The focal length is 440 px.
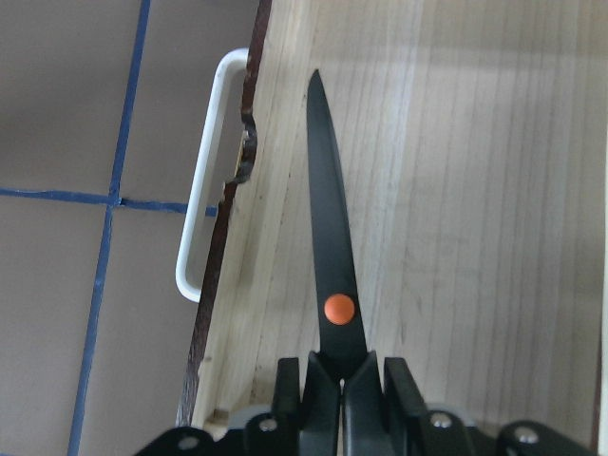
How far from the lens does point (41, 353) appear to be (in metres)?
0.393

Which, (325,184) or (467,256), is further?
(467,256)

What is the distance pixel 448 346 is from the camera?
245mm

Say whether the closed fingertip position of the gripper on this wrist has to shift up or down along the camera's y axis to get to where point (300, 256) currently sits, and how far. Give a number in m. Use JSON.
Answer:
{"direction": "up", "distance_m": 0.041}

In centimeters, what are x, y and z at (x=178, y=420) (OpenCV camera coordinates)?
(-6.8, 10.2, 23.1)

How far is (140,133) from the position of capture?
0.421 metres

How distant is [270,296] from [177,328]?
172mm

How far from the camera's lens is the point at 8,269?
16.00 inches

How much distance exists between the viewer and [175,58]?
0.432m

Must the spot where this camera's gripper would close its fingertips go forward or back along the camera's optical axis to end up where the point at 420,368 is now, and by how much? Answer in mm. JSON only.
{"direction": "forward", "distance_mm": 88}

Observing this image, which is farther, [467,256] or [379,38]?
[379,38]

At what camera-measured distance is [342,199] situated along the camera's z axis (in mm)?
162

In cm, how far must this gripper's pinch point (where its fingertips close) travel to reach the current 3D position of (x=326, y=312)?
3.2

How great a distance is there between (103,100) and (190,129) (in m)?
0.095

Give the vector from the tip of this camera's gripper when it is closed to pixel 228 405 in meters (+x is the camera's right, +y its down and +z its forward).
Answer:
(-0.056, 0.040, 0.082)

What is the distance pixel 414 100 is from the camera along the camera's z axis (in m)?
0.272

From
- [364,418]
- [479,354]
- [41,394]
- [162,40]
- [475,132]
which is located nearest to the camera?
[364,418]

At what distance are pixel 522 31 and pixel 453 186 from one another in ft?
0.356

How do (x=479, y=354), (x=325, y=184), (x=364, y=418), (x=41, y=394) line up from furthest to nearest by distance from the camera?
(x=41, y=394), (x=479, y=354), (x=325, y=184), (x=364, y=418)

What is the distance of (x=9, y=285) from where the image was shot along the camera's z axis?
0.404 meters

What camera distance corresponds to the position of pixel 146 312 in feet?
1.292

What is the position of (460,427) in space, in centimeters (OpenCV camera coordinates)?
(3.8, 5.1, 11.1)

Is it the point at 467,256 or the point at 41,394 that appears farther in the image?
the point at 41,394

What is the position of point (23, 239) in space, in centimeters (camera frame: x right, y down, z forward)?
(-26.7, 1.2, 41.0)

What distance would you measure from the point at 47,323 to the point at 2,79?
0.250 meters

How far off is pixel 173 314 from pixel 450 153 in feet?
0.892
